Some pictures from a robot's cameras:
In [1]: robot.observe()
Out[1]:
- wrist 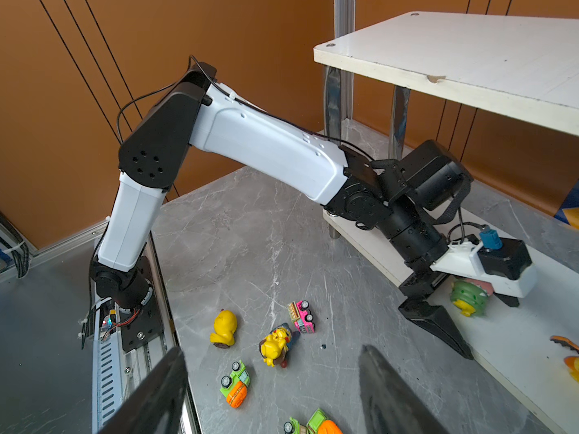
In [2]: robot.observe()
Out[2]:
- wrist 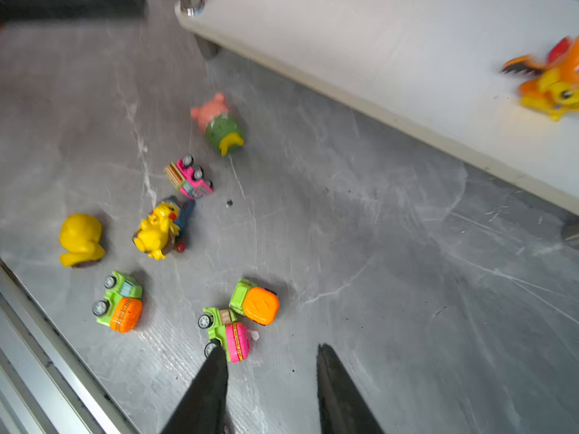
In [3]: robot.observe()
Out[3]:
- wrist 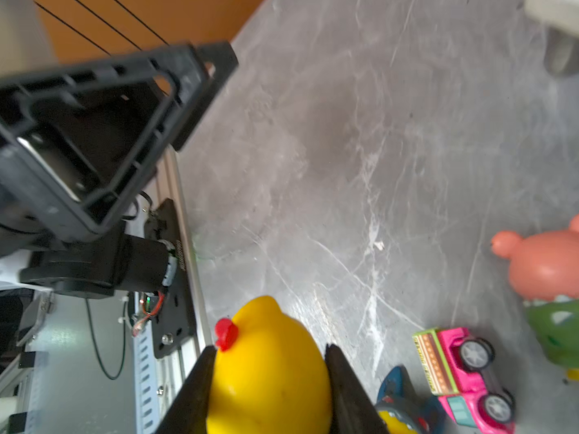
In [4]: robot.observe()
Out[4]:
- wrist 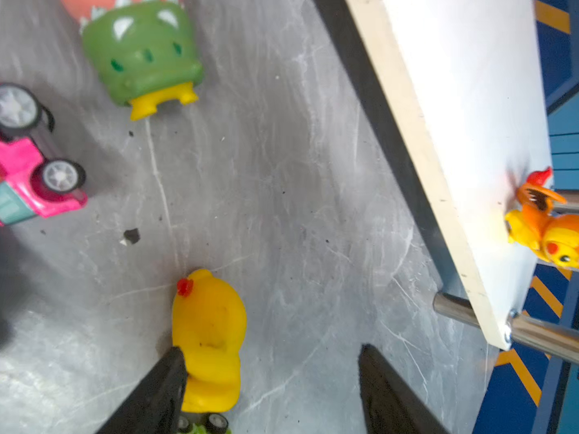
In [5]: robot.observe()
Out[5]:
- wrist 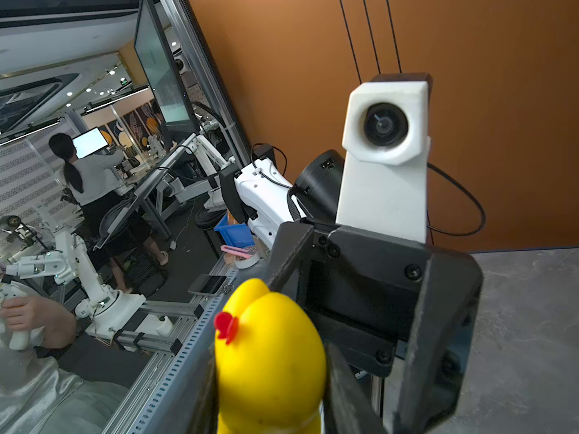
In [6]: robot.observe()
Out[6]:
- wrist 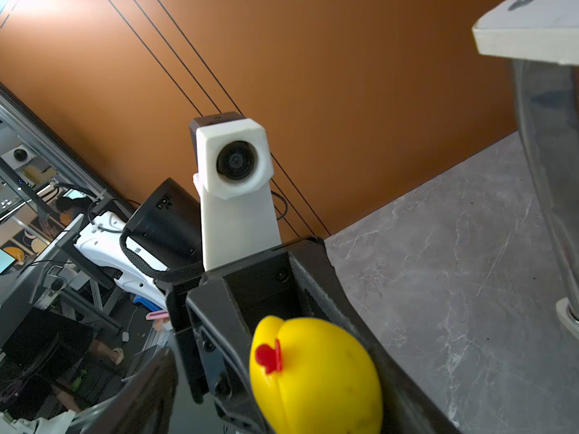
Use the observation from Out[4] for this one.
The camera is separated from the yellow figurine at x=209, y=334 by 12.4 centimeters.
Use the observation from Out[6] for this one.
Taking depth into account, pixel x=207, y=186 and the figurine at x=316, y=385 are 9.8 centimeters apart.
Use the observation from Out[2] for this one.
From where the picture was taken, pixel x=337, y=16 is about 29.4 centimeters away.
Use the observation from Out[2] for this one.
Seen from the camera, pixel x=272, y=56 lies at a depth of 28.3 centimeters.
